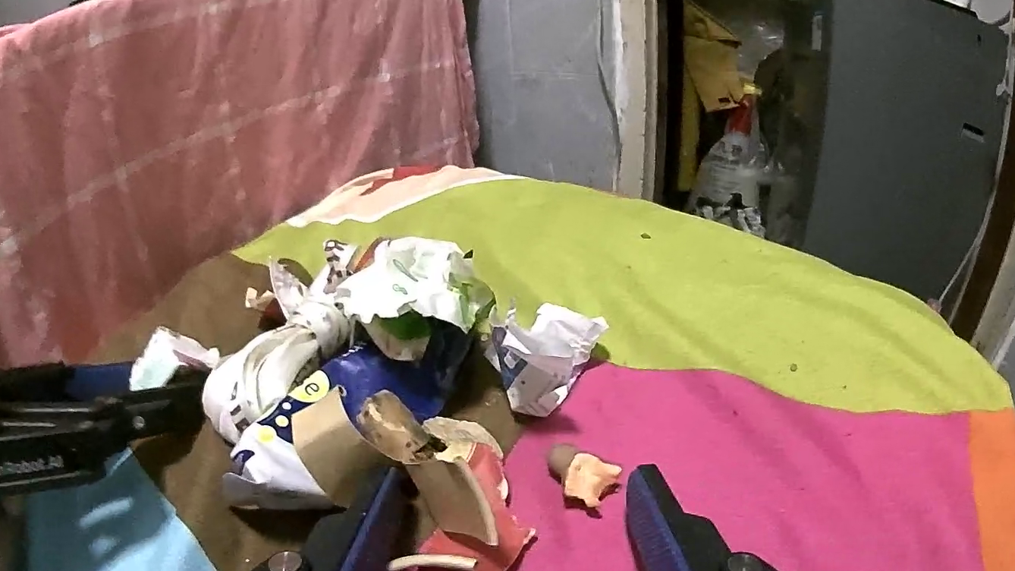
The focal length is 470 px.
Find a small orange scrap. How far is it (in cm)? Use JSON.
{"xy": [589, 480], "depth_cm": 12.8}
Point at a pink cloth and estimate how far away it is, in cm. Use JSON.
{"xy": [210, 96], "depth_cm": 27.1}
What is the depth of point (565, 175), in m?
0.695
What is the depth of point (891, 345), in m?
0.148
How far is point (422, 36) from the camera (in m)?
0.465
